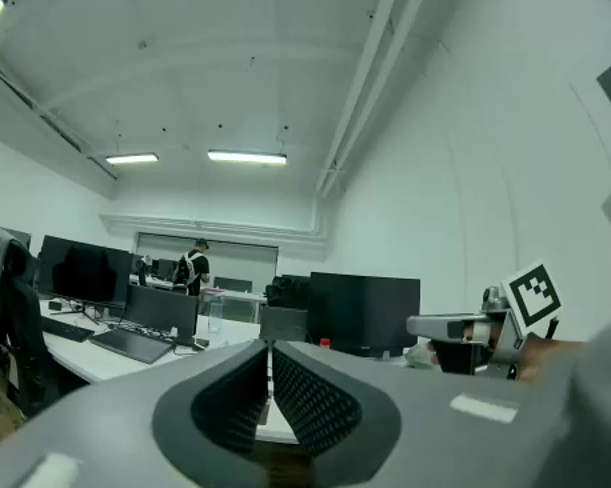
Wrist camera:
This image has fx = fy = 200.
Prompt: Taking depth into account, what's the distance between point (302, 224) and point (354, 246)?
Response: ~1.50 m

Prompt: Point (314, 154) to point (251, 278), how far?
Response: ~2.75 m

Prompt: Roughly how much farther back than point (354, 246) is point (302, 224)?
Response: ~1.23 m

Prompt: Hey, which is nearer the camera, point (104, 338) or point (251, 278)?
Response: point (104, 338)

